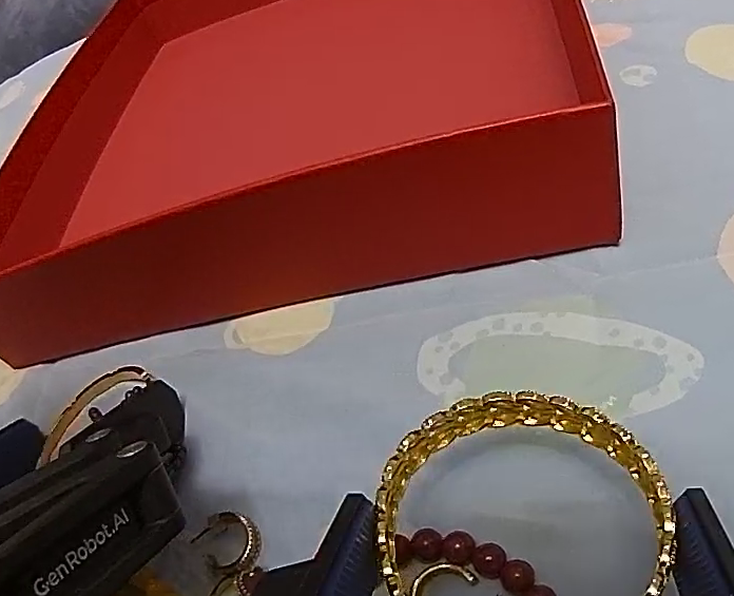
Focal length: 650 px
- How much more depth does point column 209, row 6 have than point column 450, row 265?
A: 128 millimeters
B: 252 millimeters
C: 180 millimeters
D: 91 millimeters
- C
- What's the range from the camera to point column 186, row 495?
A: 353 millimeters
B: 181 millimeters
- B
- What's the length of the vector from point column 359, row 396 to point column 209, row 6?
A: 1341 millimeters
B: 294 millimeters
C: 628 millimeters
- B
